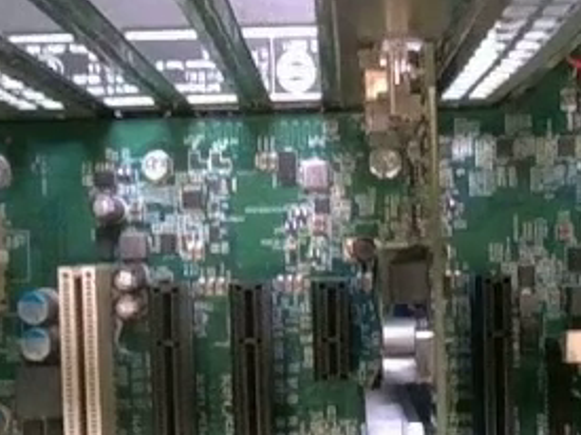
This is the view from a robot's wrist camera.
Operator: Estimate the distance from the camera to the motherboard located at (233, 197). Report lengths in millimetres. Return JSON.
Robot: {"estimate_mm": 215}
Operator: Camera distance of the point at (347, 357)? Report lengths in millimetres. Return JSON.
Robot: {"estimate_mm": 209}
Operator: Say whether the point at (328, 281) is located less than 300 millimeters from the camera that shot this. Return JSON.
Robot: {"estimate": true}
